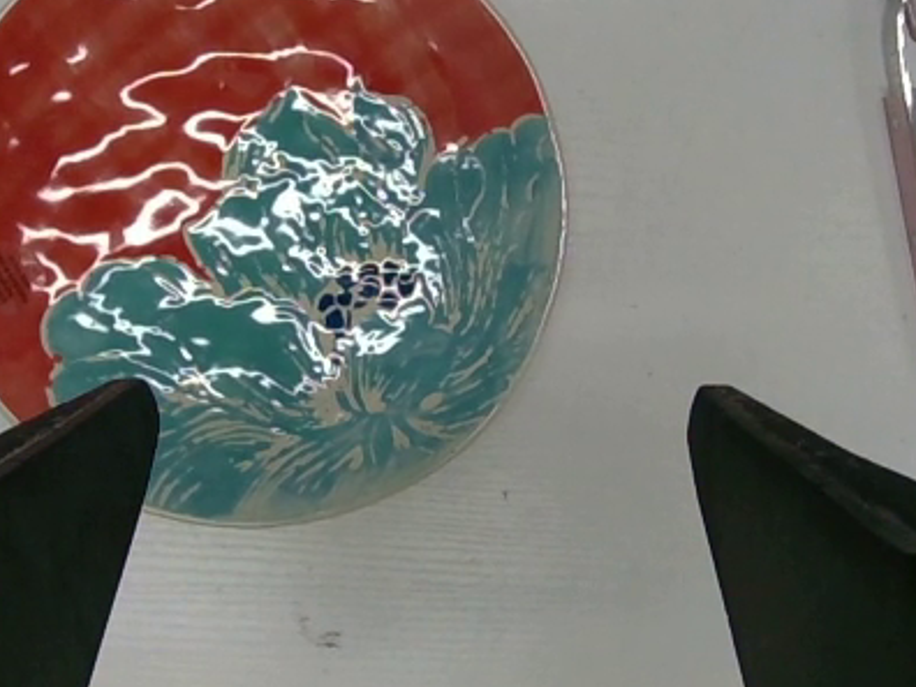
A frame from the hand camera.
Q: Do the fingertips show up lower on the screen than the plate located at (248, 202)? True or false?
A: True.
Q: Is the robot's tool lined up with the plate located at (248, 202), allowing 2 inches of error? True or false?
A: False.
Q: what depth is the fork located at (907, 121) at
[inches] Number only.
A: 13.8
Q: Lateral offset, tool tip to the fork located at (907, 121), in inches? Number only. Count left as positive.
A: -7.1
